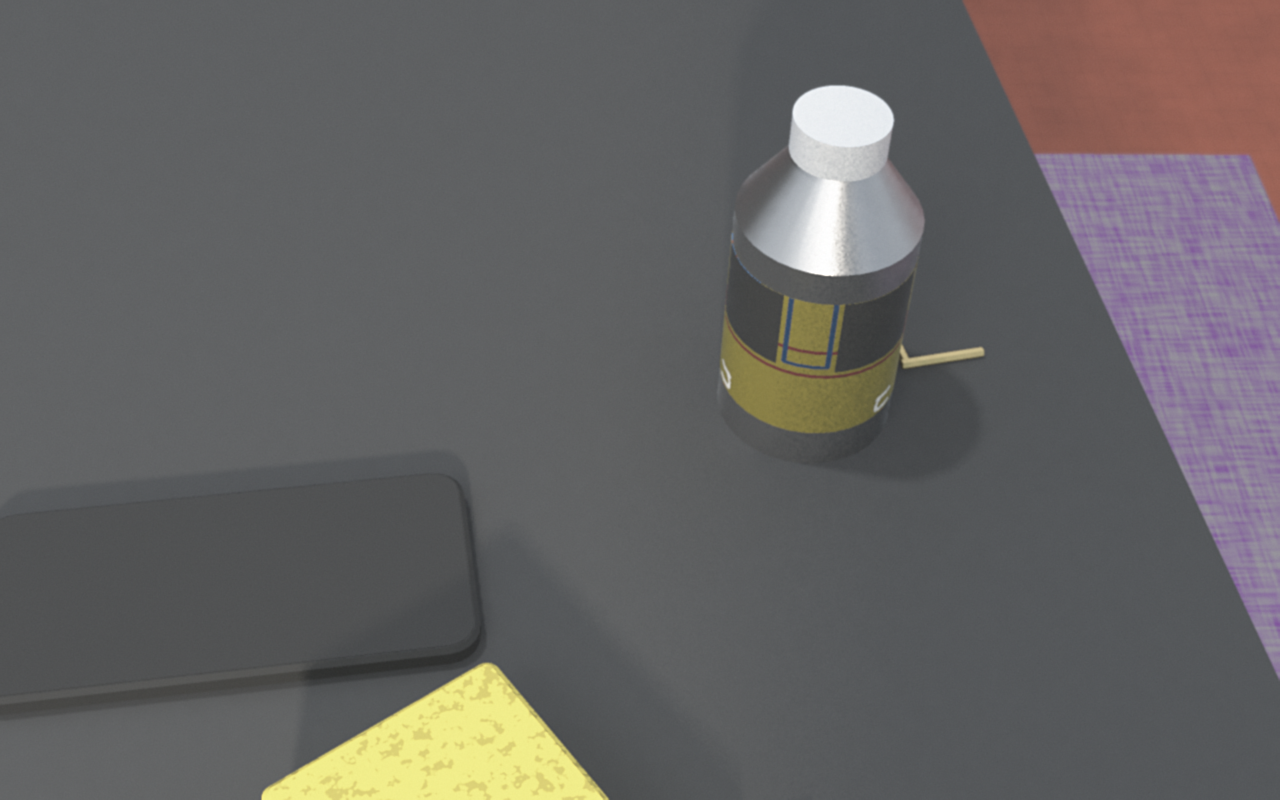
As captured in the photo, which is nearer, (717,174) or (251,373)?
(251,373)

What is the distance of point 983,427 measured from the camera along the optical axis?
0.613m

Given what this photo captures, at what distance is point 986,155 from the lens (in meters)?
0.718

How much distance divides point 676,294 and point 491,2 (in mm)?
202

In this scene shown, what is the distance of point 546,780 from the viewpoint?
0.467m

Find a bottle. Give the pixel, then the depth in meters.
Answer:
[819,284], 0.541 meters

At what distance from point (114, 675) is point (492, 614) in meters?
0.113

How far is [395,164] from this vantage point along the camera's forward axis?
702 mm

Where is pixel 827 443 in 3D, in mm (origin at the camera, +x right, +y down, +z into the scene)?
(62, 14, 592)

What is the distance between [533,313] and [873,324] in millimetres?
142

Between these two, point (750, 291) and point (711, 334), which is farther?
point (711, 334)

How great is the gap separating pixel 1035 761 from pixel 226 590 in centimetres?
24.7

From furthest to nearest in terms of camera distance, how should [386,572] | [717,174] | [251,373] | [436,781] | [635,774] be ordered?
[717,174]
[251,373]
[386,572]
[635,774]
[436,781]

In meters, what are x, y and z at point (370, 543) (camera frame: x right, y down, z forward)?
(-0.084, 0.045, 0.558)

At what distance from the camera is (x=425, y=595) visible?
544 mm

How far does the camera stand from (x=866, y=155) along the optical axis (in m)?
0.525

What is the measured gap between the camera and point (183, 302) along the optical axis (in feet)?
2.110

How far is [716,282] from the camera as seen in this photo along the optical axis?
0.660m
